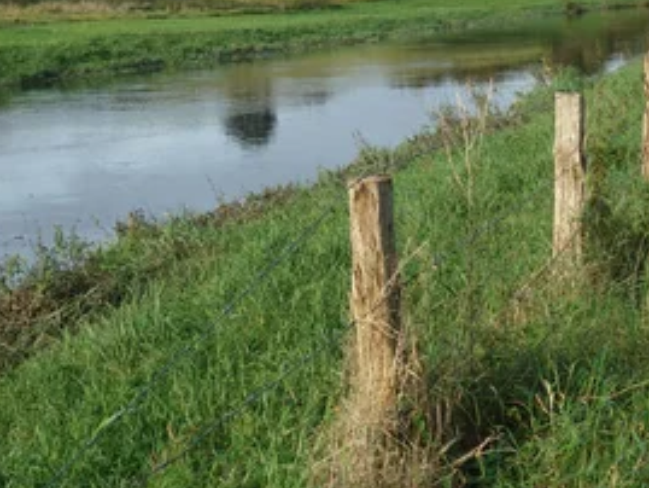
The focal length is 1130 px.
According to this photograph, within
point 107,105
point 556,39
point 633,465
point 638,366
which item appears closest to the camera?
point 633,465

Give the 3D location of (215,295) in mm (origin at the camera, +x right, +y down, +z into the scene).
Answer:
(-706, 335, 7432)

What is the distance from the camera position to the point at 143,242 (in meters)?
9.79

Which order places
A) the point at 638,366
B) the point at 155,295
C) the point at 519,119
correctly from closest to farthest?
the point at 638,366 → the point at 155,295 → the point at 519,119

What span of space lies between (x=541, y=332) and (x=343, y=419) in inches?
57.6

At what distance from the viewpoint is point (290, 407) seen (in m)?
4.96

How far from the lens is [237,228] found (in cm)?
1030

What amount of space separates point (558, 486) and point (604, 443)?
1.05 ft

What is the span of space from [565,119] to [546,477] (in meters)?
2.66

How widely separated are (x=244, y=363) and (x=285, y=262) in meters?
1.92

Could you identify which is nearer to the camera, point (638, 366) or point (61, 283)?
point (638, 366)

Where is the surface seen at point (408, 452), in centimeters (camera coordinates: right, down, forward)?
(28, 68, 374)

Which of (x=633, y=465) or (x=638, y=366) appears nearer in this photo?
(x=633, y=465)

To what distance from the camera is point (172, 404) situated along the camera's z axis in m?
5.39

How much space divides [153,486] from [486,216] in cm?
529

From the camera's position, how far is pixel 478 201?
938 cm

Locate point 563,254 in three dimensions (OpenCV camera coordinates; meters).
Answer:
(1.28, 0.06, 6.07)

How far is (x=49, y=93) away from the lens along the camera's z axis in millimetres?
24828

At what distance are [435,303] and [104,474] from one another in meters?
1.79

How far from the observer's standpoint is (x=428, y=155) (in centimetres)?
1330

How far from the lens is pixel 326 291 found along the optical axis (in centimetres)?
708

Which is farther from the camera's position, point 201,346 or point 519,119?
point 519,119

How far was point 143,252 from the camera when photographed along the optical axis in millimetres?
9567
